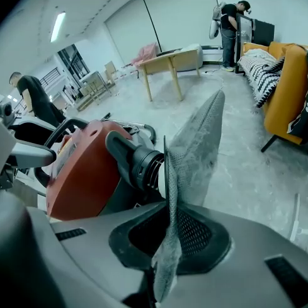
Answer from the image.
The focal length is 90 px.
Is the distance from the camera to the hose port at (135, 162) greater than the distance to pixel (181, 157)?
A: Yes
B: No
A
which is nearer, pixel (169, 162) or pixel (239, 128)
A: pixel (169, 162)
B: pixel (239, 128)
A
camera to pixel (183, 103) distance pls
A: 0.85m
B: 0.40m
A
How far away from the viewer does pixel (95, 135) sit?
A: 0.17m
B: 0.12m
B
Estimate depth: pixel (226, 129).
A: 0.37m
B: 0.52m
C: 0.27m
B
Checking: how far is pixel (126, 150) from my camera right now?
A: 0.03m
B: 0.13m
C: 0.06m
D: 0.01m
B
What's the as-the-crow-flies distance from the hose port at (135, 162) to pixel (226, 129)?
A: 0.67m
B: 0.33m
A
